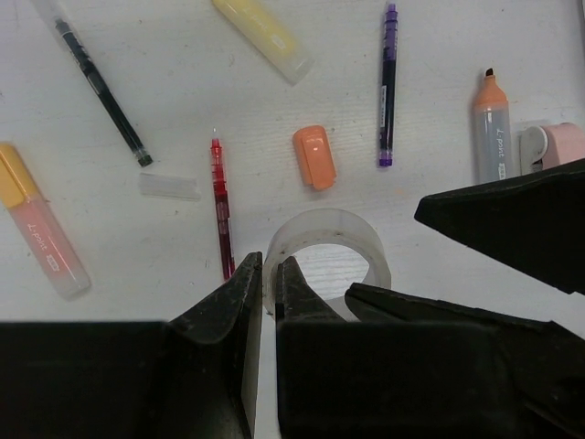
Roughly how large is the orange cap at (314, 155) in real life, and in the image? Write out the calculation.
True size: about 4.5 cm
Edges: (307, 127), (323, 189)
Size in the image = sqrt((323 - 307)^2 + (189 - 127)^2) = 64 px
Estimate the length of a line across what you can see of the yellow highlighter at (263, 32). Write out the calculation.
True size: about 2.3 cm
Edges: (253, 43), (277, 19)
Size in the image = sqrt((277 - 253)^2 + (43 - 19)^2) = 34 px
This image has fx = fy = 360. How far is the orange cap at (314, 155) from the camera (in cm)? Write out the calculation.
Distance from the camera = focal length * true size / size in the image = 360 * 4.5 / 64 = 25.3 cm
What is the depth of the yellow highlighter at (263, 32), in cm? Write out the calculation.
Distance from the camera = focal length * true size / size in the image = 360 * 2.3 / 34 = 24.4 cm
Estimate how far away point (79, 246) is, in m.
0.268
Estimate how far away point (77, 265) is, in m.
0.264
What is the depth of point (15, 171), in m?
0.248
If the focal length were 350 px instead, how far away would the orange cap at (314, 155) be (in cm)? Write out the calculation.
Distance from the camera = focal length * true size / size in the image = 350 * 4.5 / 64 = 24.6 cm
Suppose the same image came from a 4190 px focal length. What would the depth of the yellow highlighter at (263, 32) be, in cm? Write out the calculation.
Distance from the camera = focal length * true size / size in the image = 4190 * 2.3 / 34 = 283.4 cm
